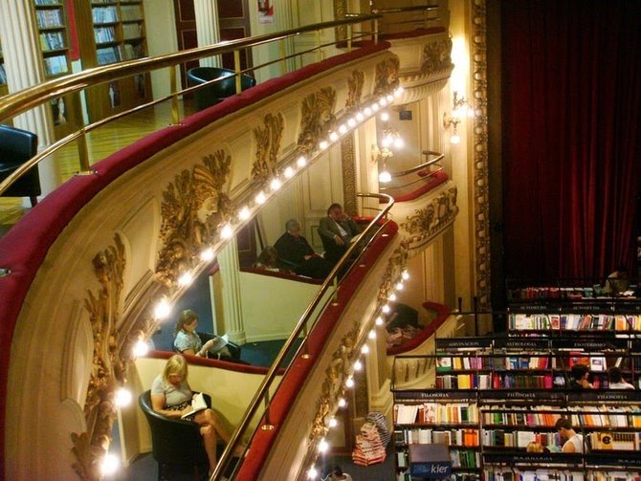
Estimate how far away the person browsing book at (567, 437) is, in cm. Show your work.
Endpoints: (565, 418), (573, 453)
Physical size ≈ 34.3 cm
Size in the image = √((573 - 565)² + (453 - 418)²) = 36 px
Focal length ≈ 850 px
Distance = focal length · physical size / size in the image = 850 · 34.3 / 36 = 809.9 cm
